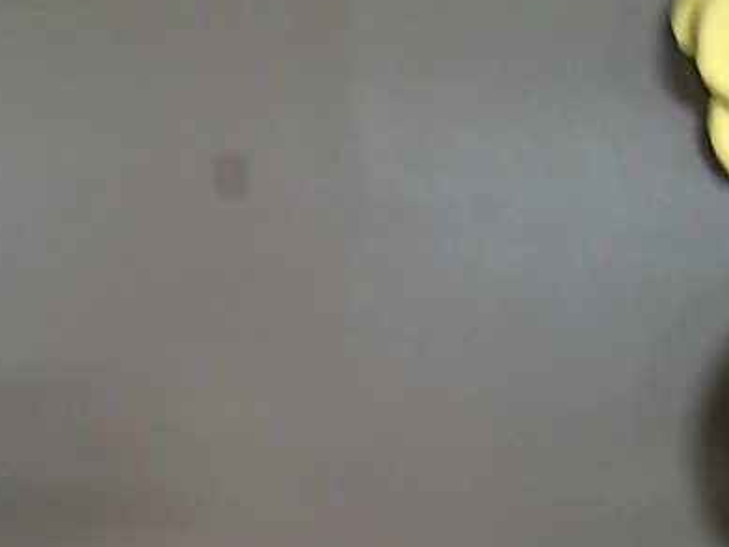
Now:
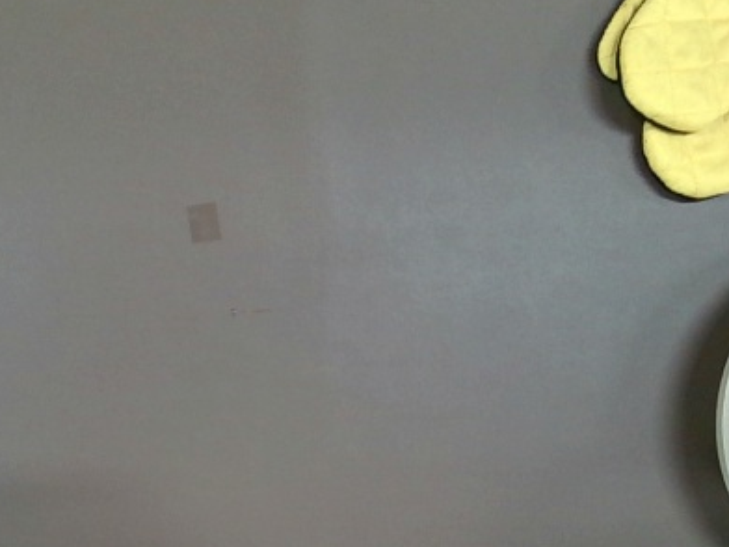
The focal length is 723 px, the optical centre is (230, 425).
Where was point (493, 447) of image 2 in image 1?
[510, 434]
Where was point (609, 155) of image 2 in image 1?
[671, 135]
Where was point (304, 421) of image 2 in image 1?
[316, 391]
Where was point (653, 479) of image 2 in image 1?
[671, 480]
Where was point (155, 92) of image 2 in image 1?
[189, 26]
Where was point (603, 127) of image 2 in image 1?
[669, 103]
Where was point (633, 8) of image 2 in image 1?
out of view
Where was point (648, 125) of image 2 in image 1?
[717, 106]
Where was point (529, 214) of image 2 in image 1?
[576, 192]
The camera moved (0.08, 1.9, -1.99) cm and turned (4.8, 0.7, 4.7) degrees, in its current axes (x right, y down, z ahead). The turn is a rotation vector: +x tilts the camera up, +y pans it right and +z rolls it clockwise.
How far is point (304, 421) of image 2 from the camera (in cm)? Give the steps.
Same point in image 1: (316, 391)
Lens distortion: small
Corrected for the turn = (316, 391) rotated by (-4.8, -0.7, -4.7) degrees = (306, 445)
Parallax in y = 445 − 421 = 24 px
Pixels from centre = 445 − 425 = 20 px
Depth = (focal length × move down − pixels from centre × move ahead) / parallax = (723 × 1.9 − 20 × (-1.99)) / 24 = (1373.7 − (-39.8)) / 24 = 1413.5 / 24 = 58.9 cm
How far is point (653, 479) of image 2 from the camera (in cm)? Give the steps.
Same point in image 1: (671, 480)
Lens distortion: small
Corrected for the turn = (671, 480) rotated by (-4.8, -0.7, -4.7) degrees = (668, 505)
Parallax in y = 505 − 479 = 26 px
Pixels from centre = 505 − 425 = 80 px
Depth = (focal length × move down − pixels from centre × move ahead) / parallax = (723 × 1.9 − 80 × (-1.99)) / 26 = (1373.7 − (-159.2)) / 26 = 1532.9 / 26 = 59.0 cm
